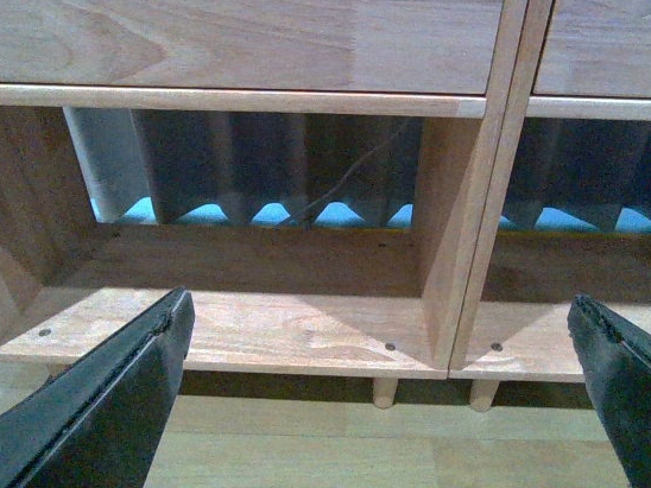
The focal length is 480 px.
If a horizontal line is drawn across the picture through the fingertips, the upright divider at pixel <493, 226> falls above it.
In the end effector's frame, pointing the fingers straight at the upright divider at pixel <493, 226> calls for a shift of 14.6 cm right and 18.0 cm down.
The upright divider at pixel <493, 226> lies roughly 39.6 cm from the fingertips.
